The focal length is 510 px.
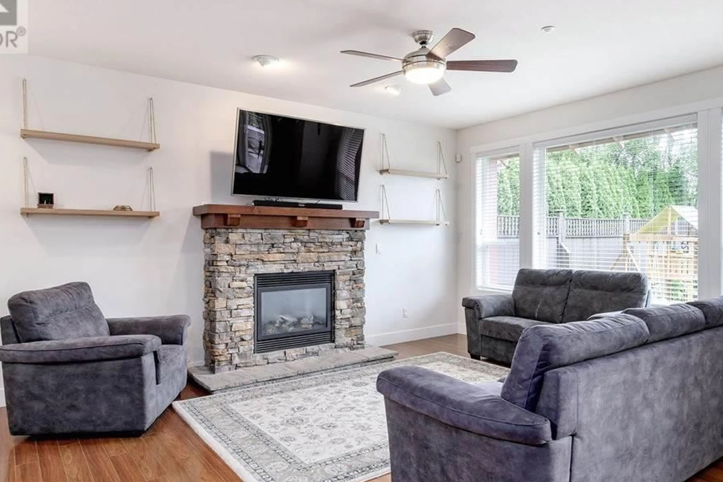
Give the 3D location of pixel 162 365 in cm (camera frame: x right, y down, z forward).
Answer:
(-138, 87, 365)

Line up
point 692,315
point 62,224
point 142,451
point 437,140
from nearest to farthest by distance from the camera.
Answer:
point 692,315 < point 142,451 < point 62,224 < point 437,140

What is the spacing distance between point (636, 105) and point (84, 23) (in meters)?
4.79

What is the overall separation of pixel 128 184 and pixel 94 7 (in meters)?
1.71

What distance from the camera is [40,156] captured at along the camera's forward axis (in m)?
4.36

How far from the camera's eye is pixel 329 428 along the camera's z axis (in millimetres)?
3414

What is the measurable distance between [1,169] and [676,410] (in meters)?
4.92

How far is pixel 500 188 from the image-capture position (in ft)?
21.0

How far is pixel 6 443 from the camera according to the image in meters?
3.39

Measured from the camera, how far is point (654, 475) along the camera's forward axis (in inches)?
87.7

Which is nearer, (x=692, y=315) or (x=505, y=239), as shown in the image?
(x=692, y=315)

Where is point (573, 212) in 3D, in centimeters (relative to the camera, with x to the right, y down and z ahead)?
(239, -32, 551)

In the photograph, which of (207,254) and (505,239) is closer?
(207,254)

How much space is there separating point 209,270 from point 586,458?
12.6ft

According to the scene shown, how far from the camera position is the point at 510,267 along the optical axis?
20.6ft

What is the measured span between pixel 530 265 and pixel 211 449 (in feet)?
13.6

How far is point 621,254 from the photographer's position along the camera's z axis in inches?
199

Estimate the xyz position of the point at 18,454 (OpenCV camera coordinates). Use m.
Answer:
(-2.04, 1.28, 3.20)

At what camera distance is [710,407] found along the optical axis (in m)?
2.52

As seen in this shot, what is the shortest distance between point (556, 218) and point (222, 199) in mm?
3693

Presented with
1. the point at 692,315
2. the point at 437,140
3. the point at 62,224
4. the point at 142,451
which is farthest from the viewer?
the point at 437,140

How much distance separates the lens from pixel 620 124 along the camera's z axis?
4957mm
